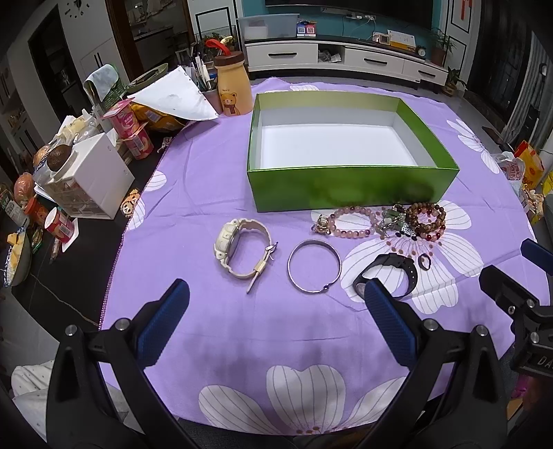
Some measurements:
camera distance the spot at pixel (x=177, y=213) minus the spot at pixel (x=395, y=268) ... 6 centimetres
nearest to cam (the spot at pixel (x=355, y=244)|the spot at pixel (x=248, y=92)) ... The spot at pixel (x=355, y=244)
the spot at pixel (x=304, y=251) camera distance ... 24 centimetres
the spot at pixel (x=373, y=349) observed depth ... 17 centimetres
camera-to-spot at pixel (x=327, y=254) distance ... 23 centimetres
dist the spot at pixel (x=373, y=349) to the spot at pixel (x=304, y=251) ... 13 centimetres
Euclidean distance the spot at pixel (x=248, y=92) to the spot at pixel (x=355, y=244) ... 37 centimetres
